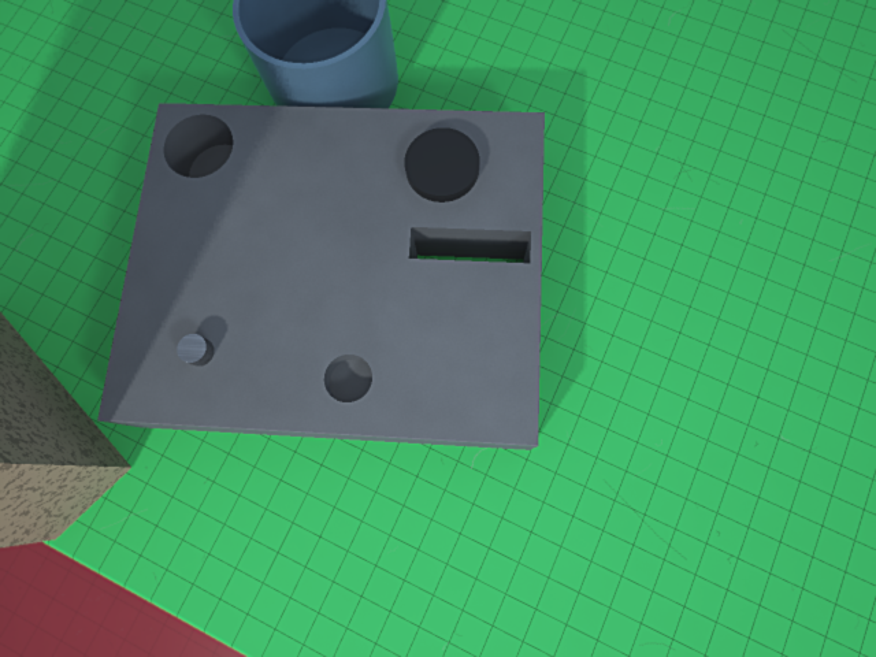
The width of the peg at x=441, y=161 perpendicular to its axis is 39 millimetres.
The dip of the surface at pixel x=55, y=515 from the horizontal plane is 90 deg.
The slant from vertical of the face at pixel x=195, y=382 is 90 deg.
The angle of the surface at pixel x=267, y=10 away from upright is 0 deg.
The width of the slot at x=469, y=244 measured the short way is 17 millimetres.
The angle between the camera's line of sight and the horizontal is 76 deg.
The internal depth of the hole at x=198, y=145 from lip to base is 31 millimetres.
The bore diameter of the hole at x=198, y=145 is 39 millimetres.
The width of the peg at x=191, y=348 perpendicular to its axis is 14 millimetres.
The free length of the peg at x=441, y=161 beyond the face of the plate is 7 millimetres.
